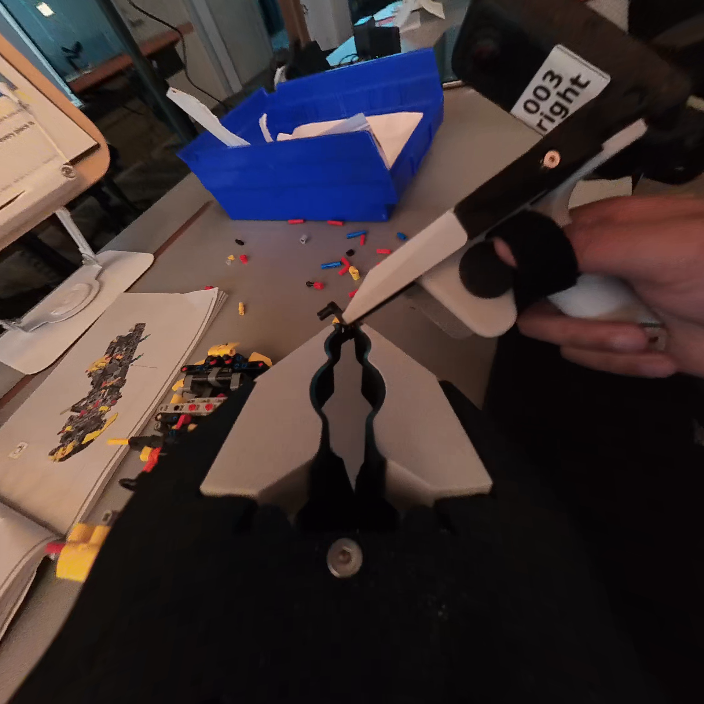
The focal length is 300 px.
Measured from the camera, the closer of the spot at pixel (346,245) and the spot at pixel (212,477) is the spot at pixel (212,477).
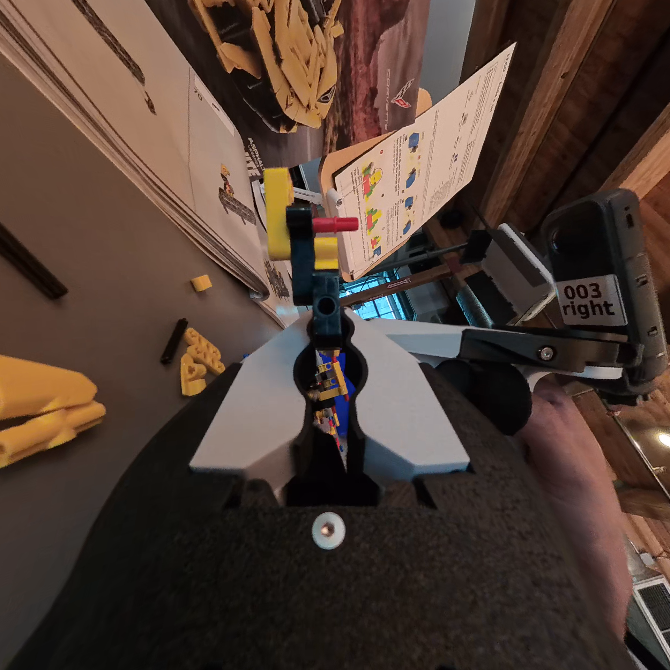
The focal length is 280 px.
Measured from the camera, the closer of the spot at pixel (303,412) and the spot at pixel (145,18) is the spot at pixel (303,412).
